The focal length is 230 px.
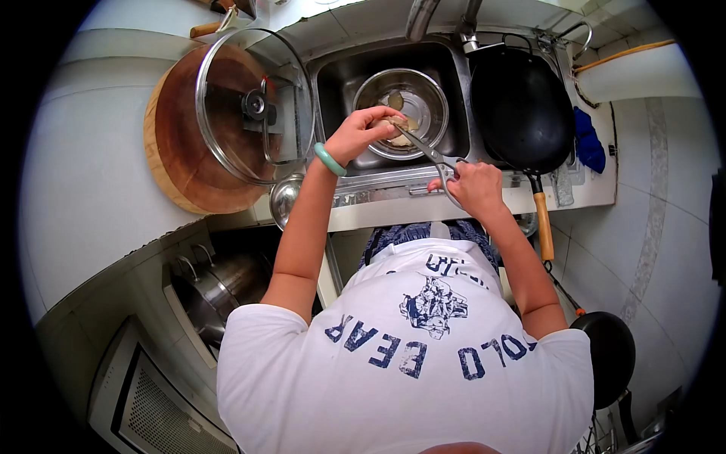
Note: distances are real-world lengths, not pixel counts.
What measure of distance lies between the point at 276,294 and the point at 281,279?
2.7cm

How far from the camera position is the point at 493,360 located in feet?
0.587

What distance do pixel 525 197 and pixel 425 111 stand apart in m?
0.399

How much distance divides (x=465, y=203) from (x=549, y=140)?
416mm

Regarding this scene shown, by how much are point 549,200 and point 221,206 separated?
2.604 feet

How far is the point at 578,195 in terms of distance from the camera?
471 mm

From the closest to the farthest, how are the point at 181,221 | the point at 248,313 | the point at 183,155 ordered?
the point at 248,313 → the point at 183,155 → the point at 181,221

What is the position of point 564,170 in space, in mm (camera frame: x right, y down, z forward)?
(518, -153, 454)

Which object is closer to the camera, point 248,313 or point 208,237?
point 248,313

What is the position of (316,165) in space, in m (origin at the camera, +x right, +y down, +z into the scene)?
(-0.084, -0.090, 0.325)

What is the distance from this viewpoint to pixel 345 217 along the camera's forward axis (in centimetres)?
61.7

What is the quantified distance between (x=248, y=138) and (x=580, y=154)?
860 millimetres

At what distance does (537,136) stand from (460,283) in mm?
522

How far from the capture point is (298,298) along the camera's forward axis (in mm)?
360

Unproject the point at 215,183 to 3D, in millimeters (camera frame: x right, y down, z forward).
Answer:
(-299, -80, 358)

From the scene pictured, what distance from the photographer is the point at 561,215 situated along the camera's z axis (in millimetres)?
824

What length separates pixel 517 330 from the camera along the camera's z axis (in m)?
0.210

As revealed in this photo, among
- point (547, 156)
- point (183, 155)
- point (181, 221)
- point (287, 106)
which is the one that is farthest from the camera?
point (287, 106)

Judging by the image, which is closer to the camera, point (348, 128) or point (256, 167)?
point (348, 128)

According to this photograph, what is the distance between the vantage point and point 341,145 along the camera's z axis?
31.2 cm

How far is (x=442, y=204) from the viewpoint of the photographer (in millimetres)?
580

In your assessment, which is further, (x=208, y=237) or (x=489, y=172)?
(x=208, y=237)

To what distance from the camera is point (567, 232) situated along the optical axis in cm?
79.4
